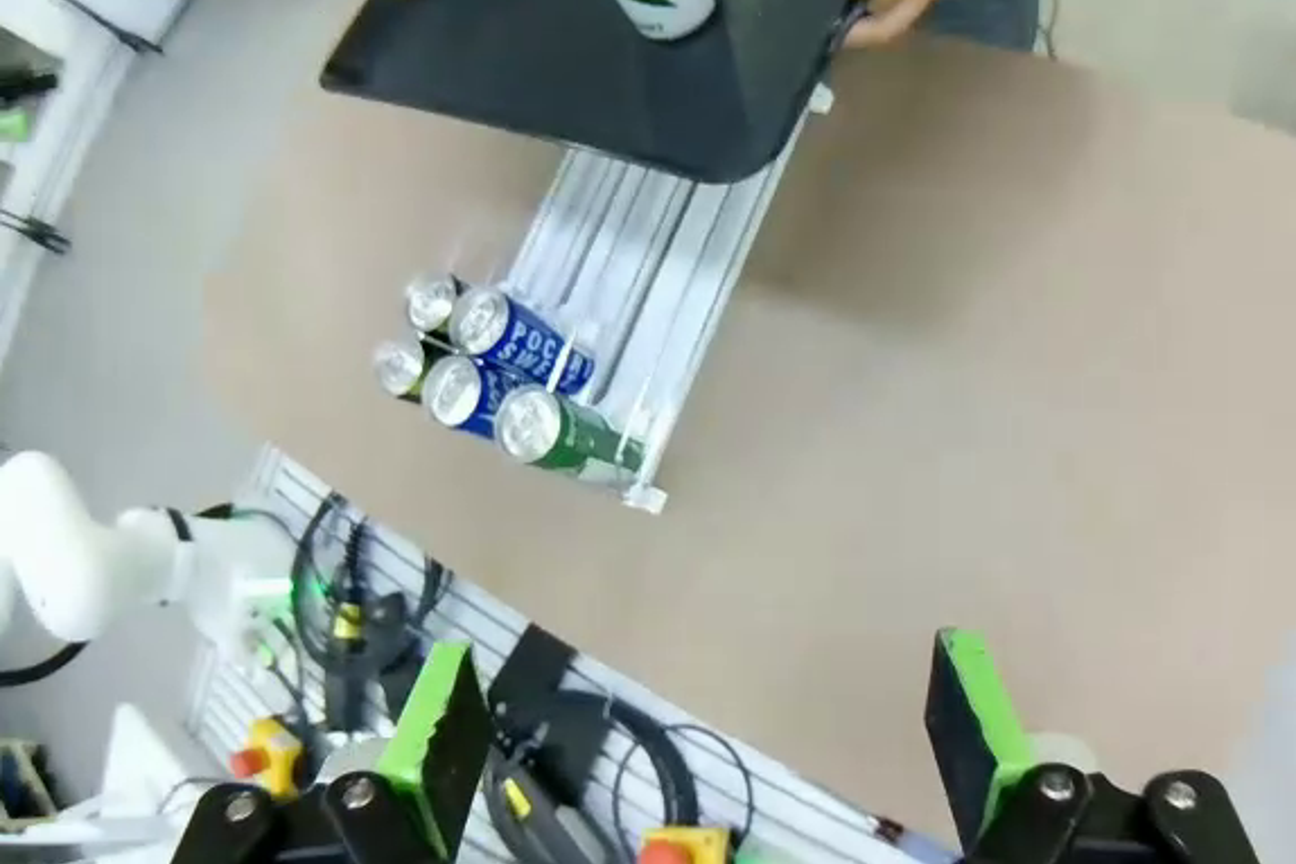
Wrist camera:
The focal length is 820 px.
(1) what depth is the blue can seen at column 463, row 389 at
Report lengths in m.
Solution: 0.557m
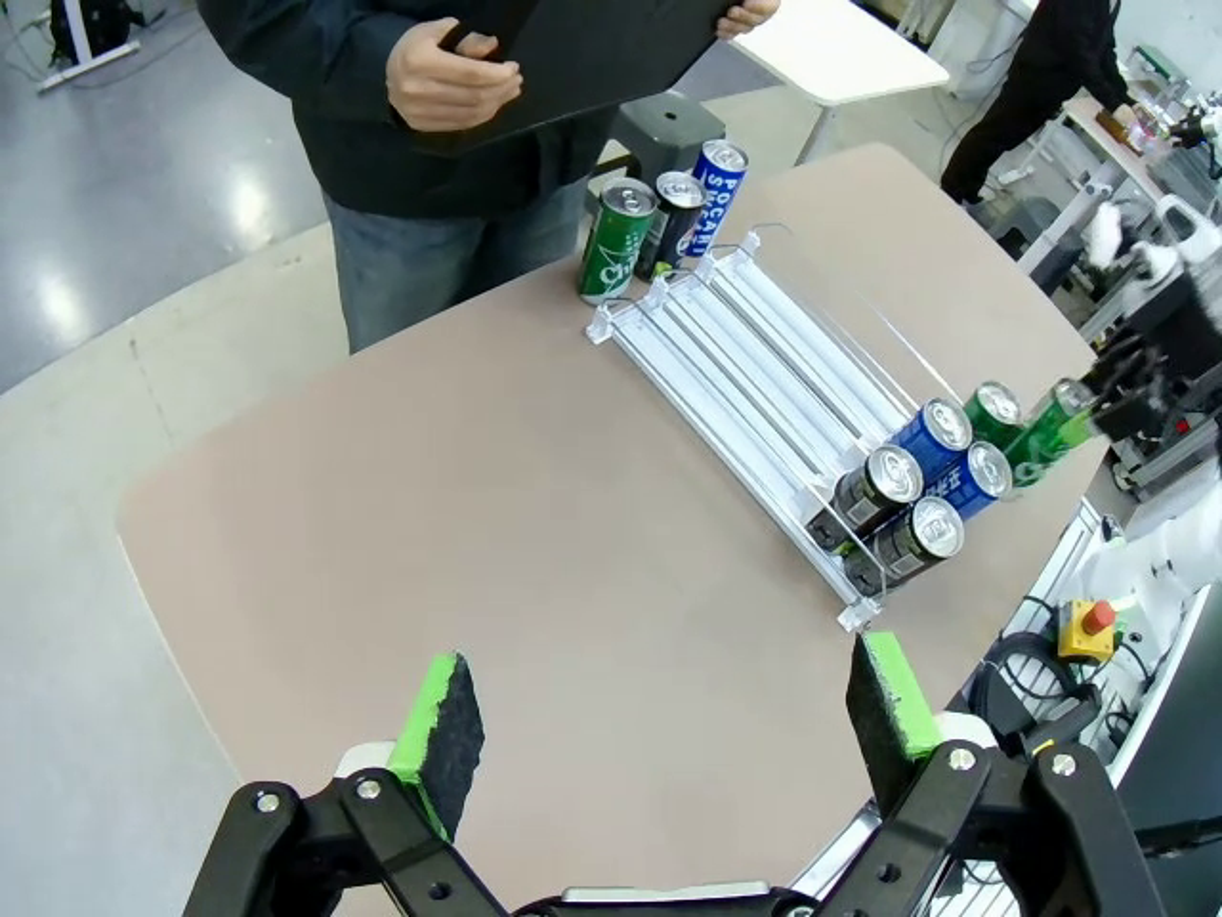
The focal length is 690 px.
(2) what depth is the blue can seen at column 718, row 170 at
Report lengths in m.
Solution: 0.646m
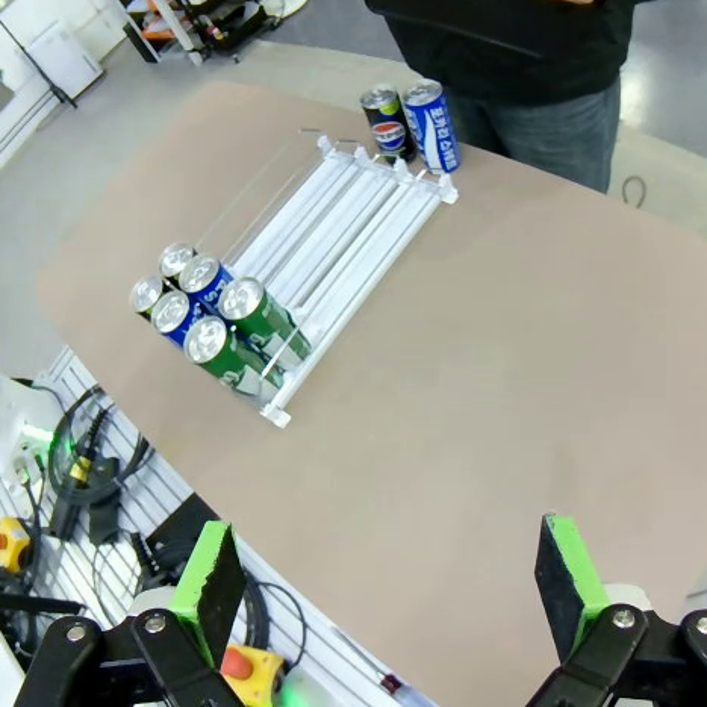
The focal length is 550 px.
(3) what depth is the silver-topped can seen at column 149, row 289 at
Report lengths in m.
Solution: 0.622m
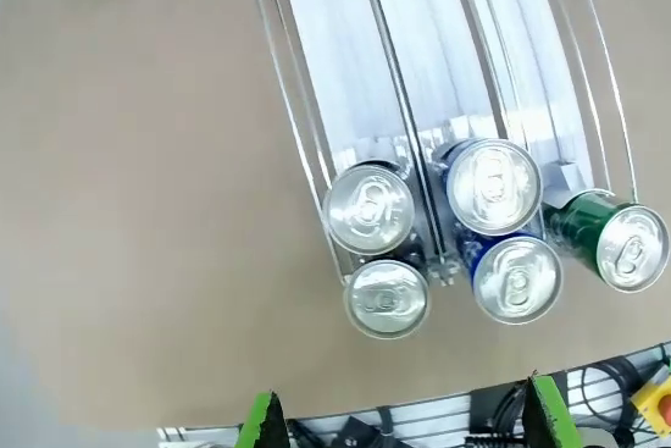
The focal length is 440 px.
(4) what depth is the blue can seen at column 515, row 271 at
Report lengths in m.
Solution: 0.236m
